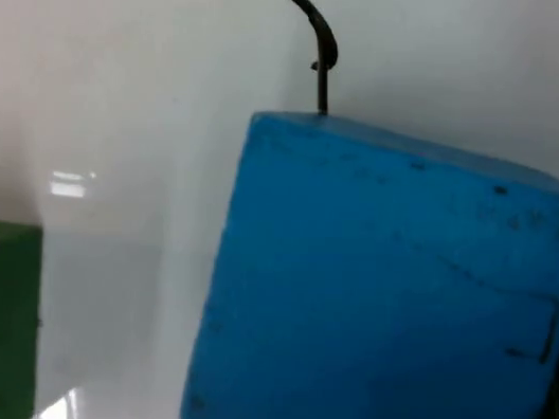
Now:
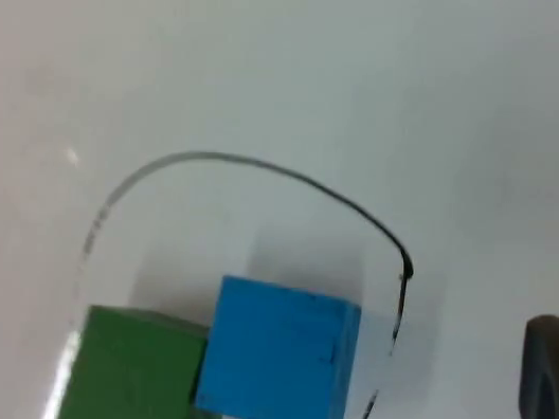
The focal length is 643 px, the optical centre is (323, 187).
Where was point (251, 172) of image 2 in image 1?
out of view
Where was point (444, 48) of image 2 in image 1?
out of view
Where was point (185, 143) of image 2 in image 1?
out of view
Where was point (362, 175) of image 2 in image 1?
out of view
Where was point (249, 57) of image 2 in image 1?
out of view
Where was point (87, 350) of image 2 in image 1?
out of view
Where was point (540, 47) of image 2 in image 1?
out of view
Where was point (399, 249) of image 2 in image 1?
[306, 13]
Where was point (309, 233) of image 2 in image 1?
[125, 13]
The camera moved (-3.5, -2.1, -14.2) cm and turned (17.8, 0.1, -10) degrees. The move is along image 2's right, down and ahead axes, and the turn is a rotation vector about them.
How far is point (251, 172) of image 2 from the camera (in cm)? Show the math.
In image 1: out of view, so can't triangulate
Depth by eye ≈ 30.7 cm
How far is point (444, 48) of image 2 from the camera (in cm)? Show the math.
In image 1: out of view, so can't triangulate
Depth by eye ≈ 30.5 cm
